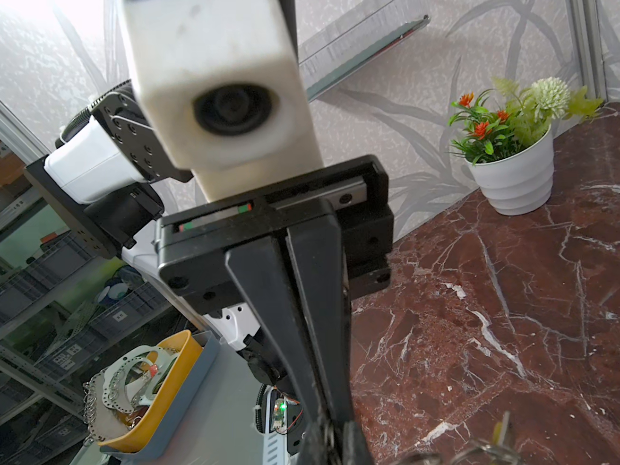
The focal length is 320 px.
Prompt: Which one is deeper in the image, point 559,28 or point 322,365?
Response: point 559,28

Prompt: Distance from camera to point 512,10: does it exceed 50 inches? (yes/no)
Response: no

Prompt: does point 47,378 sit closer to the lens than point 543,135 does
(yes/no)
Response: no

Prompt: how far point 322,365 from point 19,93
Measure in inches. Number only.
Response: 31.4

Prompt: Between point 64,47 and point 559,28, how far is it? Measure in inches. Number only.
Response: 37.1

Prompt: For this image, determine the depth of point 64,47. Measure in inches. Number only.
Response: 24.1

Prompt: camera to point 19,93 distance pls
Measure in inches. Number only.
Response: 24.9

